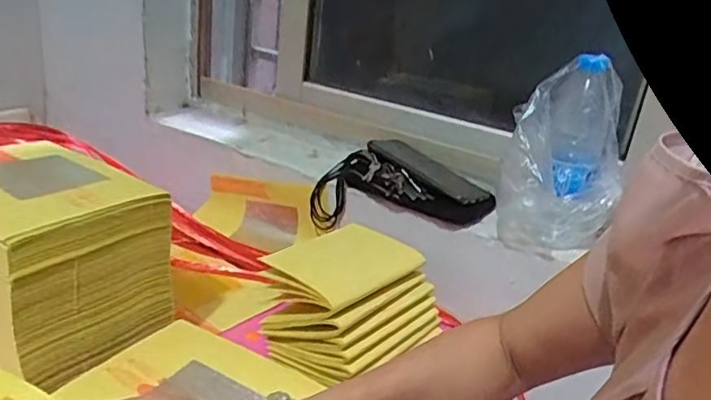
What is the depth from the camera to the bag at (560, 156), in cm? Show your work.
Edges: (565, 65), (564, 256)
Physical size parallel to the image plane ≈ 21.8 cm
Apparent size = sqrt((565 - 564)^2 + (256 - 65)^2) = 191 px
Focal length ≈ 570 px
Depth = focal length * physical size / apparent size = 570 * 21.8 / 191 = 65.1 cm
